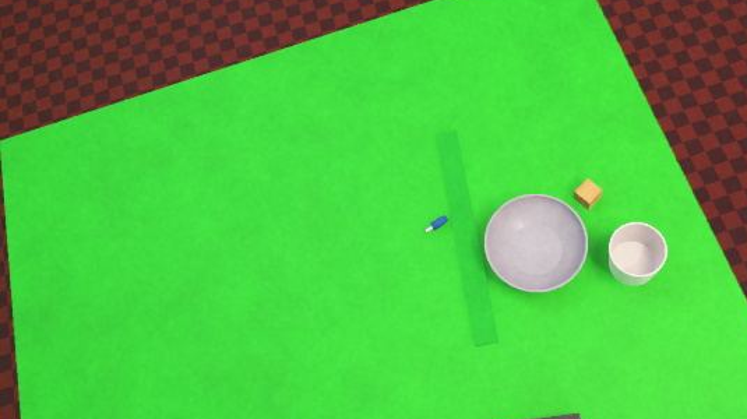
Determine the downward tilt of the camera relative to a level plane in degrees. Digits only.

67

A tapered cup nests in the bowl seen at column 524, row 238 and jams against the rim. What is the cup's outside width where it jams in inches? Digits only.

4.6

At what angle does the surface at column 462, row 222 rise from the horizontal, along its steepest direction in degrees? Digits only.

0

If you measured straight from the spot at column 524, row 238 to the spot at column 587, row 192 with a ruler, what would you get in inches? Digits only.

3.8

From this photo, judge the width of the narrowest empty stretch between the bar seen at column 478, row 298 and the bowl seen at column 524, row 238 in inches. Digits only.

0.7

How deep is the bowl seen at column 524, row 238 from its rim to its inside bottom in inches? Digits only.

1.1

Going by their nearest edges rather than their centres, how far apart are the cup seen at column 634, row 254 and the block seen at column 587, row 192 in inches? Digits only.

2.1

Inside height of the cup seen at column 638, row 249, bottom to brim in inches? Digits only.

2.0

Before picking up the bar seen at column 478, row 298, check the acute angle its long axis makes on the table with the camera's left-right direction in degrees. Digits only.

82

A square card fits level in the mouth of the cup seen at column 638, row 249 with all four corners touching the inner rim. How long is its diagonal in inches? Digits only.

2.4

